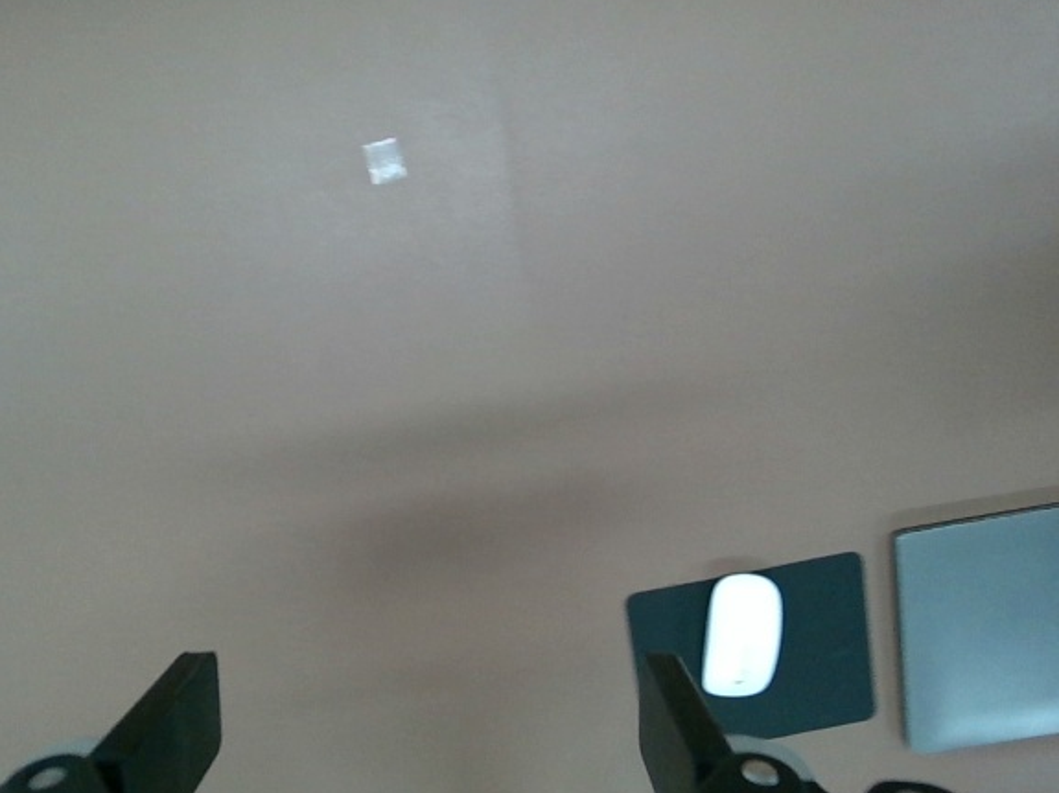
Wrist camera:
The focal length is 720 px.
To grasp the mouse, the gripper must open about 2.5 inches.
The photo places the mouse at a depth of 23.4 inches.
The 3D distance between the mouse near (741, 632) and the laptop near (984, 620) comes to 8.7 inches.
